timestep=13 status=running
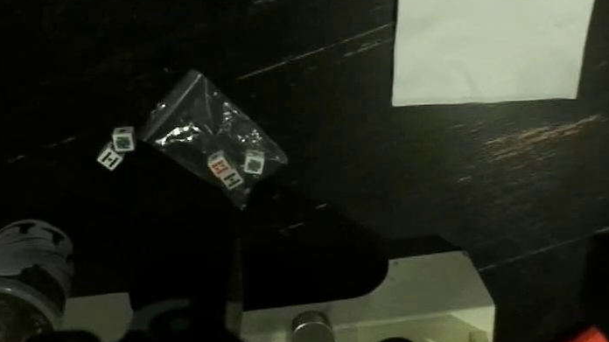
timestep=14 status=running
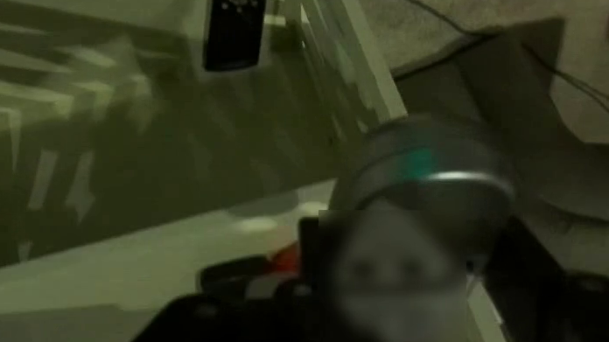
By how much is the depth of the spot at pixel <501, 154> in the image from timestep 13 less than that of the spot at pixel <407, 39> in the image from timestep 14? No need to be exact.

1.11 m

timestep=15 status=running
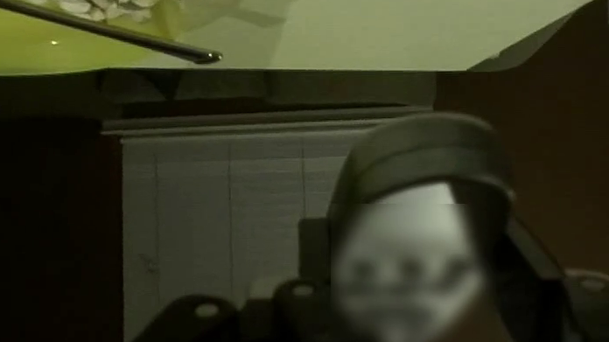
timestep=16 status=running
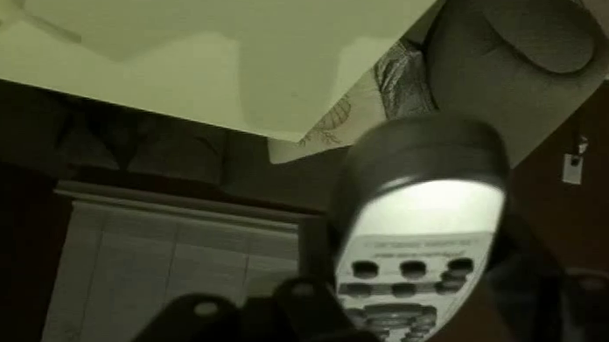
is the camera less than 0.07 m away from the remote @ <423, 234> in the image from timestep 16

no

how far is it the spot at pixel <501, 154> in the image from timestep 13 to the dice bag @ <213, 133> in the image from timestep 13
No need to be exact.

0.26 m

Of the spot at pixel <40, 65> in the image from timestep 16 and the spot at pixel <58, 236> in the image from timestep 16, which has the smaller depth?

the spot at pixel <40, 65> in the image from timestep 16

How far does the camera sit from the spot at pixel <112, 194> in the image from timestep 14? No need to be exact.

0.69 m

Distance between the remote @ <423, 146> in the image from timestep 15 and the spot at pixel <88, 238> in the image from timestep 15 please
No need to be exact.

2.28 m

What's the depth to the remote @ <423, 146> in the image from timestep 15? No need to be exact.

0.14 m

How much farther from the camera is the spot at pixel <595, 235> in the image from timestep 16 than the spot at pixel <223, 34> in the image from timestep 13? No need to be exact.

1.94 m

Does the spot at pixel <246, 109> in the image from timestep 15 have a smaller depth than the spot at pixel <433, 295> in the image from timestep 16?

no

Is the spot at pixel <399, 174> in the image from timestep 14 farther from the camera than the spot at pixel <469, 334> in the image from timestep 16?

no

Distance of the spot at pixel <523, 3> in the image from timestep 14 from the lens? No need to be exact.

1.70 m

